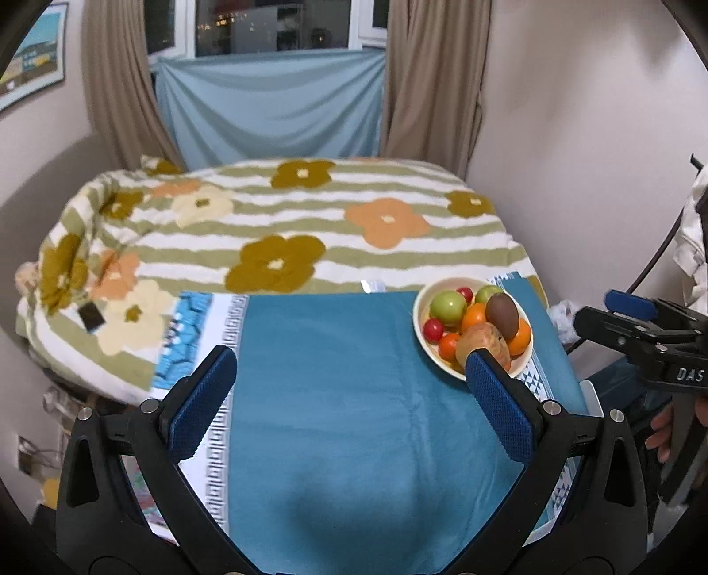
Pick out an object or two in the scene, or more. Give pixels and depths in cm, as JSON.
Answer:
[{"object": "striped flower blanket", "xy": [283, 230], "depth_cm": 85.0}, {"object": "teal cloth", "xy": [345, 398], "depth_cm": 31.5}]

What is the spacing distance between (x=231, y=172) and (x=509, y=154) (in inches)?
50.98

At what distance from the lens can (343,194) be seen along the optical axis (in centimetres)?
102.4

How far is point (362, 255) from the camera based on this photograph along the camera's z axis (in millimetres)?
798

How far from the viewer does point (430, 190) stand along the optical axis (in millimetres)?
1100

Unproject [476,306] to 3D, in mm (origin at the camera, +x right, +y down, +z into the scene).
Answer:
(178, 51, 358)

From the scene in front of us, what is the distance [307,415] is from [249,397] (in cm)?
7.8

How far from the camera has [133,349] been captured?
48.8cm

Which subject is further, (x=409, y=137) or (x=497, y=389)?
(x=409, y=137)

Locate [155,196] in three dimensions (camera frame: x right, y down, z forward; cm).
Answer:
(-84.9, -32.3, 92.4)

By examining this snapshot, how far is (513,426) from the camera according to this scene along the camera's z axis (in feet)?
0.216

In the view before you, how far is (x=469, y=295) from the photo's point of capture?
1.361ft

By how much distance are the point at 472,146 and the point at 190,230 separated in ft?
4.739

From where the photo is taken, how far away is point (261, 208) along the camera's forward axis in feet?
3.116

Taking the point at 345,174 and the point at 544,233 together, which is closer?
the point at 544,233

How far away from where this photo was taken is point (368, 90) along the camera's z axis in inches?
50.10

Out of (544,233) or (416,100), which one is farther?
(416,100)

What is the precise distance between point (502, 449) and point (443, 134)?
60.83 inches
